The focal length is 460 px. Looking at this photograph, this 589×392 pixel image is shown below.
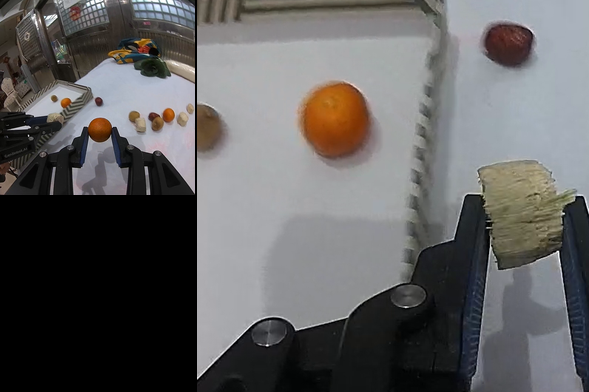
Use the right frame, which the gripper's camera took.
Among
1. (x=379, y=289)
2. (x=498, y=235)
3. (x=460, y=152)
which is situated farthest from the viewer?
(x=460, y=152)

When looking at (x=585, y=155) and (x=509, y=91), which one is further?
(x=509, y=91)

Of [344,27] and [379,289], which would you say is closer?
[379,289]

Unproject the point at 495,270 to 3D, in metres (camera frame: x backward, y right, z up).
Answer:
(-0.181, 0.040, -0.031)

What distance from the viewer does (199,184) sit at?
22.6cm

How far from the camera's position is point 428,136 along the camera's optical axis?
17.8cm

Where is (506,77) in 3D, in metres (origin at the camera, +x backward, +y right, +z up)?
(-0.225, 0.058, 0.061)

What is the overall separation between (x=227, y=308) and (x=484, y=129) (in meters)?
0.148

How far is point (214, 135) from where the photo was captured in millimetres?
227

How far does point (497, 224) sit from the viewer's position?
107 mm

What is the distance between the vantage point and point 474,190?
0.654 ft

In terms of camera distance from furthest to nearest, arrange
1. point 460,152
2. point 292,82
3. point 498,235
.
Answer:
point 292,82, point 460,152, point 498,235

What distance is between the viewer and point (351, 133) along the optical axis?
0.199 metres

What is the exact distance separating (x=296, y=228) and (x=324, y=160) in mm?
36

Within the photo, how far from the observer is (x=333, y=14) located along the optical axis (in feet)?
0.798

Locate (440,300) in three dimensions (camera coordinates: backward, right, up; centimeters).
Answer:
(-8.8, 0.8, -2.0)

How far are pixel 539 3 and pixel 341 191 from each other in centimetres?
16.3

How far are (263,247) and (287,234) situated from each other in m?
0.013

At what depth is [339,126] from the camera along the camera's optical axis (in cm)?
19.7

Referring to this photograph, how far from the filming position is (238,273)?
0.200 metres

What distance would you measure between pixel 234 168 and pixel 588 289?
190mm

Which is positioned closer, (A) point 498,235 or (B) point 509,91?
(A) point 498,235

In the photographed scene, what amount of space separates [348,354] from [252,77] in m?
0.217
